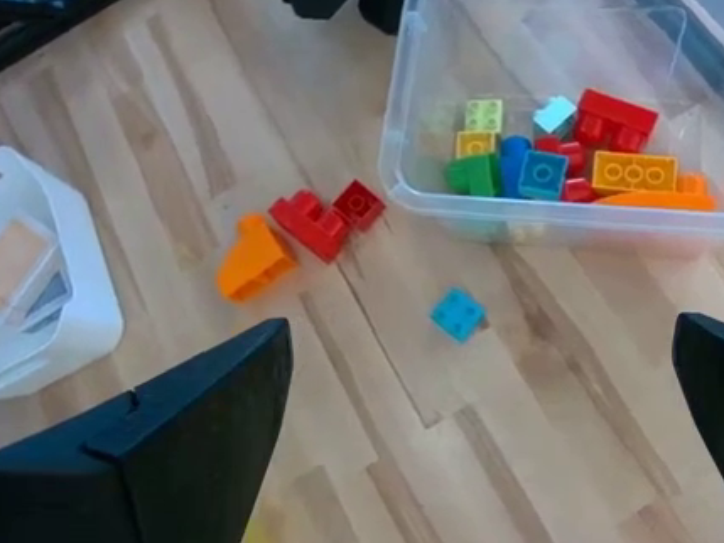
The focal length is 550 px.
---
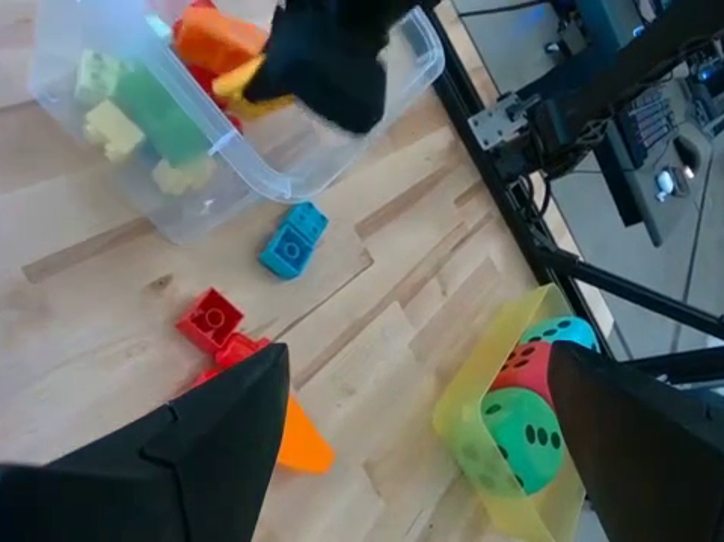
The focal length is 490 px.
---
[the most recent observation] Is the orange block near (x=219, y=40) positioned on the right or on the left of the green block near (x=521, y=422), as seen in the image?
left
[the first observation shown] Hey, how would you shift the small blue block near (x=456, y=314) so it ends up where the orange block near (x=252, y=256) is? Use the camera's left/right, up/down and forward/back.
left by 17.2 cm, up by 4.5 cm and forward by 2.8 cm
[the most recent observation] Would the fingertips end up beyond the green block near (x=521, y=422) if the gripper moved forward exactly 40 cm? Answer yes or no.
yes
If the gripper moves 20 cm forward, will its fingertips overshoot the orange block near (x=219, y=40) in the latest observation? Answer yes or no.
no
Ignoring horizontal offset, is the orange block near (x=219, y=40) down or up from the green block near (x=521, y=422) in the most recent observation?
up
